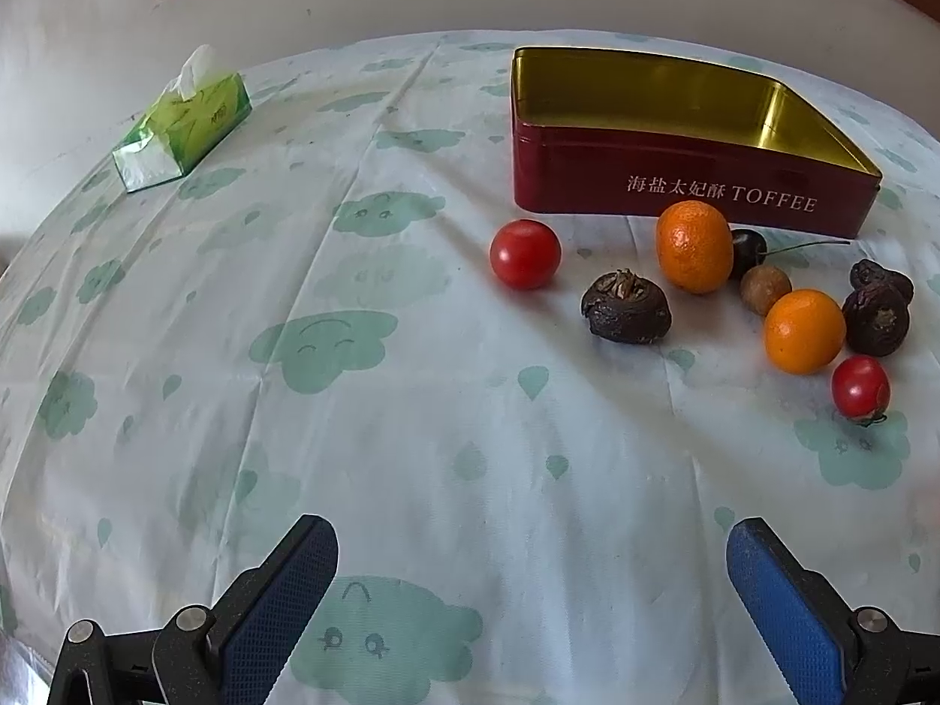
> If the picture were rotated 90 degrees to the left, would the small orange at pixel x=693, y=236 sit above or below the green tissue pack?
Above.
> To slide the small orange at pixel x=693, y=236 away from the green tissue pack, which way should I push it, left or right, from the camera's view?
Right.
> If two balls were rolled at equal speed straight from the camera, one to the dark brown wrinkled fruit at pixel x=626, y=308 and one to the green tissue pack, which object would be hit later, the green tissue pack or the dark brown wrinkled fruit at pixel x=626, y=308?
The green tissue pack.
